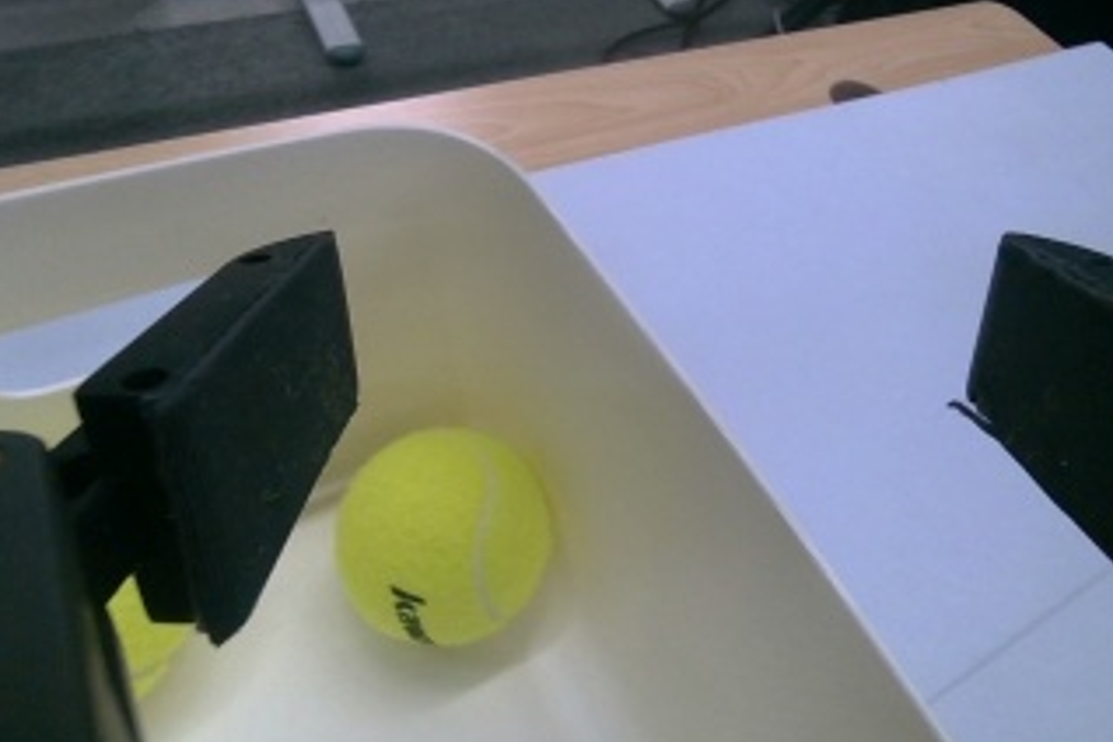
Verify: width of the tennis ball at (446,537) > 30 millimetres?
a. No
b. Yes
b. Yes
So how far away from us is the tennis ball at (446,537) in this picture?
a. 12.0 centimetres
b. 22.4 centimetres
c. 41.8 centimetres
b. 22.4 centimetres
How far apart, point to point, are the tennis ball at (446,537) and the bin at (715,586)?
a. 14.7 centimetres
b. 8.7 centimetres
b. 8.7 centimetres
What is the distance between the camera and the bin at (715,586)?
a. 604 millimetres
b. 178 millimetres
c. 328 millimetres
b. 178 millimetres
